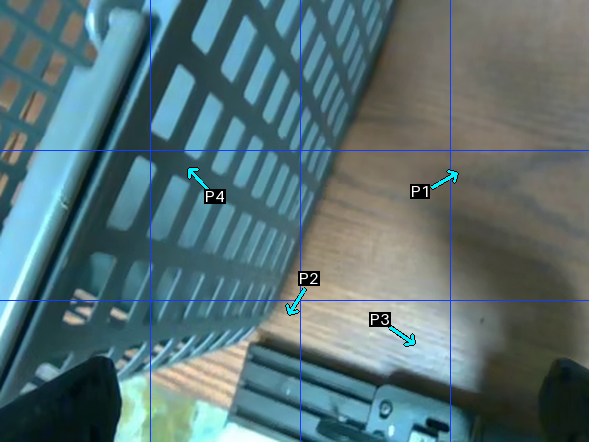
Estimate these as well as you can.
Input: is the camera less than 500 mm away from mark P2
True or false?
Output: true
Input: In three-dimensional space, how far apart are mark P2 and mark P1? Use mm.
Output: 172 mm
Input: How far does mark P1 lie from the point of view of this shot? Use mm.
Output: 367 mm
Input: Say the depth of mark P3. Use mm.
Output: 352 mm
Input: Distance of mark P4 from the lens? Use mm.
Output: 180 mm
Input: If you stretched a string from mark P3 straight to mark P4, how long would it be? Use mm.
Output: 240 mm
